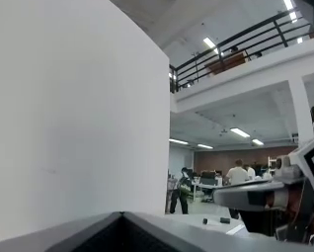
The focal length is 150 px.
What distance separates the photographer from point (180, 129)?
4955mm

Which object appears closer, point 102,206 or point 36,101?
point 36,101

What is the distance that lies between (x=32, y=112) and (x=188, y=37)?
6267 millimetres

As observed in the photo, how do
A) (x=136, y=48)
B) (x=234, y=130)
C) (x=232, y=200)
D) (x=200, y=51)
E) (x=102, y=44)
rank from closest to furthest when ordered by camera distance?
(x=232, y=200), (x=102, y=44), (x=136, y=48), (x=234, y=130), (x=200, y=51)

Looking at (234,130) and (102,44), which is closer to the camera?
(102,44)

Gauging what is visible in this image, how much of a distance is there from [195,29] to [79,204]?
629.0 centimetres

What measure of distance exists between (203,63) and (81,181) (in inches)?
150.87

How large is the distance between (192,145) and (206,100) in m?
2.55

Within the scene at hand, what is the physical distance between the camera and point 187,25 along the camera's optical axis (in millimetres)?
3935

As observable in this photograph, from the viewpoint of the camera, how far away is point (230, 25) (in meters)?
4.82

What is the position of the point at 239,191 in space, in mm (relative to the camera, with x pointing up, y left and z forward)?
(-86, -117, 190)

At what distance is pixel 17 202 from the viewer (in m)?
0.42

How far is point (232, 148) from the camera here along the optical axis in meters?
5.66

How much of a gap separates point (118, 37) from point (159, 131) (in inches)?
28.79

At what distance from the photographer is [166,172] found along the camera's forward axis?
1046mm

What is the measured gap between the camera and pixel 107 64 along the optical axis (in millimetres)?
877

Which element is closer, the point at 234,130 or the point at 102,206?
the point at 102,206

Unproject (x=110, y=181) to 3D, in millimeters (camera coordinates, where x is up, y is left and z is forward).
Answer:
(-304, 245, 752)

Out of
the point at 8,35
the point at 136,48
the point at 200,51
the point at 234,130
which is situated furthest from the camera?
the point at 200,51

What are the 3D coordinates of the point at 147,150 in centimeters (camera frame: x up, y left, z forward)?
(-16.0, 5.8, 96.1)

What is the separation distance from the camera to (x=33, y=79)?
0.57 metres

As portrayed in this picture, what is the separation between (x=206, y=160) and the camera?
226.84 inches

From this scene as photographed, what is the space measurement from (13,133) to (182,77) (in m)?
3.86
